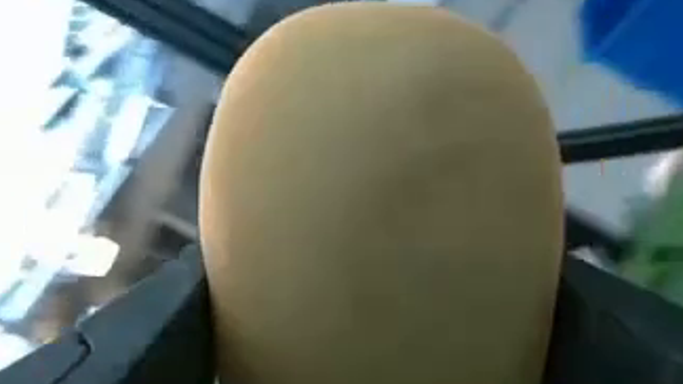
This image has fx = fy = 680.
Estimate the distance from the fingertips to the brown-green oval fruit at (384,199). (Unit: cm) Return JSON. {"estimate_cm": 3.0}
